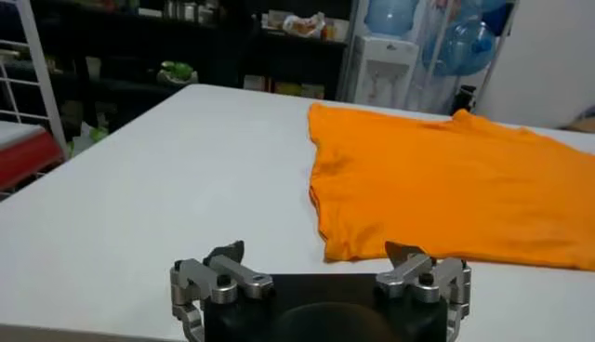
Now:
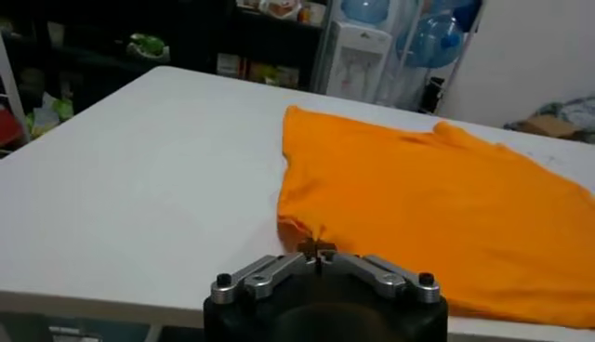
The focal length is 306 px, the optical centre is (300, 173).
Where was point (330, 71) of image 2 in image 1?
[356, 85]
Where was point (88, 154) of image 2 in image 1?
[126, 172]
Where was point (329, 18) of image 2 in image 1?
[353, 32]
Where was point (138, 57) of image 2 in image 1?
[168, 83]
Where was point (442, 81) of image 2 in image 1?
[473, 89]
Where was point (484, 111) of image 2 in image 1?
[521, 118]
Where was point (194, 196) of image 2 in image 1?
[240, 213]
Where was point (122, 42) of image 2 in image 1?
[153, 70]
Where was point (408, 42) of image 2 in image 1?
[436, 51]
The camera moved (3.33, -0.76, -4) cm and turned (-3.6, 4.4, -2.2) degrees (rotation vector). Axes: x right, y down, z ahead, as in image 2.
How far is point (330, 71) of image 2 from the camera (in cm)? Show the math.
In image 1: (356, 85)
Lens distortion: small
Without the rotation = (356, 85) rotated by (3.6, -4.4, 2.2) degrees = (337, 67)
Shift in x = 337 - 330 = 7 px, too small to triangulate
Estimated depth ≈ 172.4 cm
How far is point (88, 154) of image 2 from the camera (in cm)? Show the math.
In image 1: (126, 172)
Lens distortion: small
Without the rotation = (126, 172) rotated by (3.6, -4.4, 2.2) degrees = (93, 145)
Shift in y = 145 - 154 = -9 px, too small to triangulate
Estimated depth ≈ 36.0 cm
